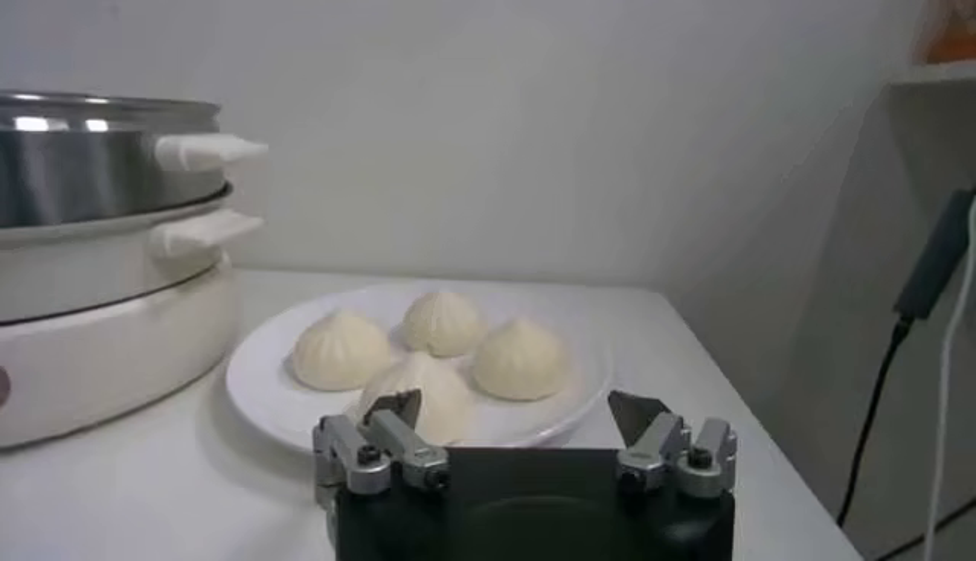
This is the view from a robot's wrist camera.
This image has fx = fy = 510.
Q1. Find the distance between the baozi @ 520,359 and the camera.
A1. 0.384 m

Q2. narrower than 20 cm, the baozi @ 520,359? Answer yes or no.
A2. yes

